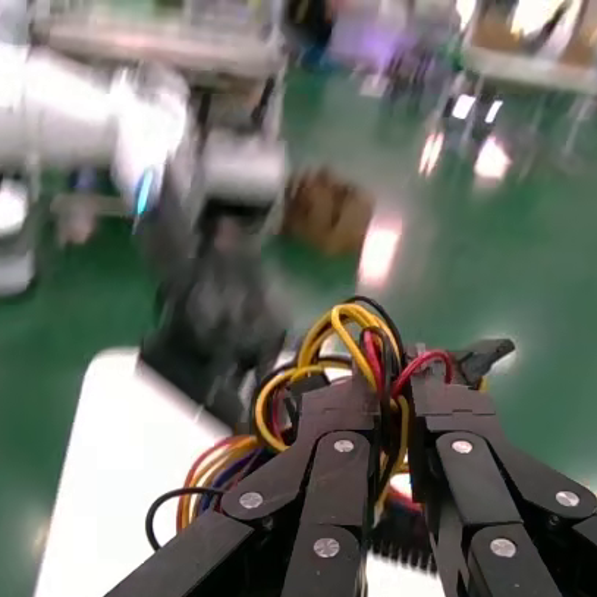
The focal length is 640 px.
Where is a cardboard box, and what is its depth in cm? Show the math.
Pixel: (327, 216)
Opposite edges: (313, 246), (342, 179)
Apparent span = sqrt((342 - 313)**2 + (246 - 179)**2) = 73 px
Actual span ~ 36.7 cm
Distance = focal length * actual span / apparent span = 640 * 36.7 / 73 = 321.8 cm
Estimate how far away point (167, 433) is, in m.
0.994
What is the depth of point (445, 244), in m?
3.627
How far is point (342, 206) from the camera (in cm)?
317.6
